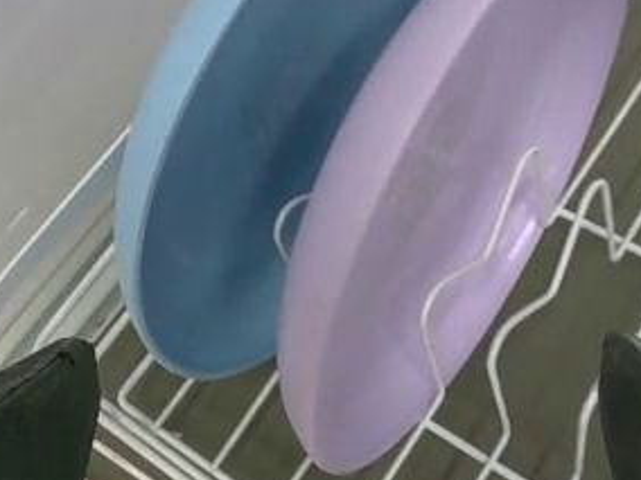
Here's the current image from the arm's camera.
i need the depth for the spot at (524,354)
In mm, please. Leave out the unit.

366

Ranking the spot at (594,165) and the spot at (312,409) by distance from the camera, which comes out farther?

spot at (594,165)

How much extra depth does the spot at (62,271) have over the spot at (328,161)? In mm, please. Leave out the unit.

227

Distance of the spot at (454,208) from the lens? In mm, please. Leave out the unit.

321

How far apart, point to point, are the spot at (454,208) and the spot at (62,271)? In mm, please. Leave out the unit.

220

Distance from camera to the spot at (382,30): does it exceed 190 millimeters?

Yes

